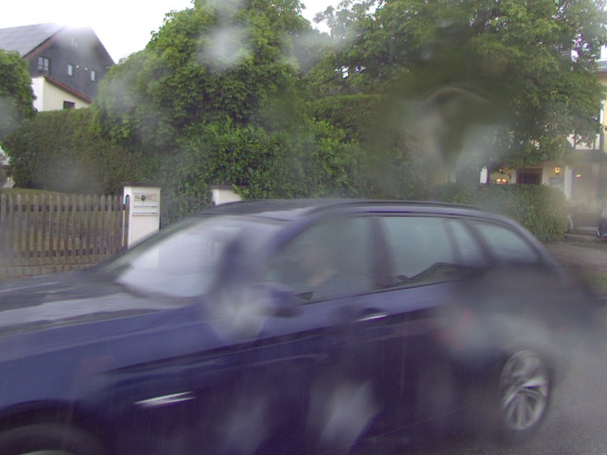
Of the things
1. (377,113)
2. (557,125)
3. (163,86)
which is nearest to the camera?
(163,86)

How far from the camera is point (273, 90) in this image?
10271 mm

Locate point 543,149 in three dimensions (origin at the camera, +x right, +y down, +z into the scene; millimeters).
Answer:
(5750, -1830, 14131)

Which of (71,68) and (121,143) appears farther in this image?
(71,68)

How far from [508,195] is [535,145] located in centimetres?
191

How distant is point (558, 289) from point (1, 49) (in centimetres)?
1086

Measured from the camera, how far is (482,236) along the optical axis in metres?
4.13

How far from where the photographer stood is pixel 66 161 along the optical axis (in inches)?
787

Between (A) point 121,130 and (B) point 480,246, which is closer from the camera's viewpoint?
(B) point 480,246

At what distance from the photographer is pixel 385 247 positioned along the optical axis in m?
3.74

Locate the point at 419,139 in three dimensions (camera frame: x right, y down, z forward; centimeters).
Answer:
(253, -188, 1273)

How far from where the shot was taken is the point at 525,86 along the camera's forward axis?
13475 mm

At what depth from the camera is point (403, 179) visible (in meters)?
12.6

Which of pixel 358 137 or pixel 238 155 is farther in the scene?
pixel 358 137

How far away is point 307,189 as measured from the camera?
423 inches

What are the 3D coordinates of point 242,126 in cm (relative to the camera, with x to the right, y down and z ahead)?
(-108, -168, 962)

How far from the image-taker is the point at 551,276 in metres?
3.95

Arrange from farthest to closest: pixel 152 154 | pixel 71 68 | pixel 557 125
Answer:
pixel 71 68
pixel 557 125
pixel 152 154

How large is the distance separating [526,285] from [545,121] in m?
11.6

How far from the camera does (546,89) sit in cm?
1382

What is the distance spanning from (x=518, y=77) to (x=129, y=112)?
8.92 metres

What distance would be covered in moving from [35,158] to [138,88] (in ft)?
47.8

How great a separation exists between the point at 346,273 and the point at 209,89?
615cm
